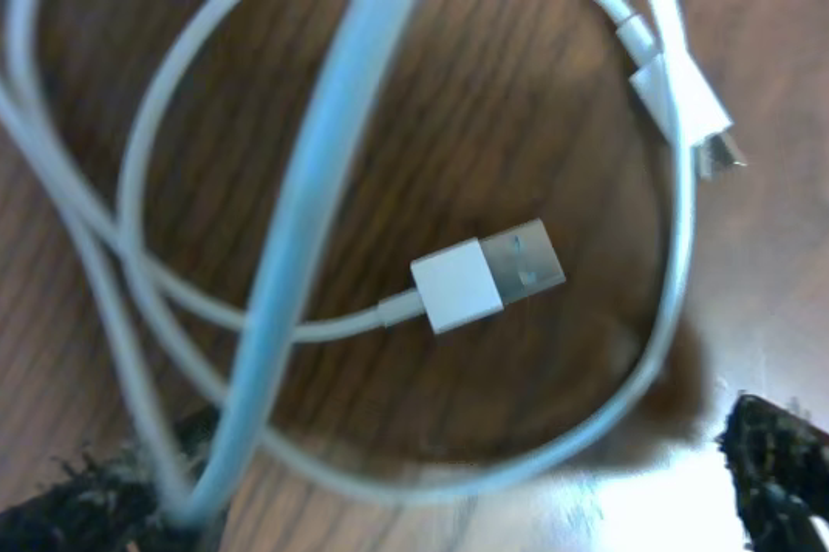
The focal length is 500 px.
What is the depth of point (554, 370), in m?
0.101
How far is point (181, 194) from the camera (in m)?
0.094
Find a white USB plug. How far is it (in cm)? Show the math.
Pixel: (489, 271)
Opposite edges: (422, 299), (553, 248)
Size in the image = sqrt((553 - 422)^2 + (299 - 248)^2) = 141 px
True size ≈ 2.7 cm
Distance from the camera = focal length * true size / size in the image = 500 * 2.7 / 141 = 9.6 cm
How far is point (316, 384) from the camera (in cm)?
10.0
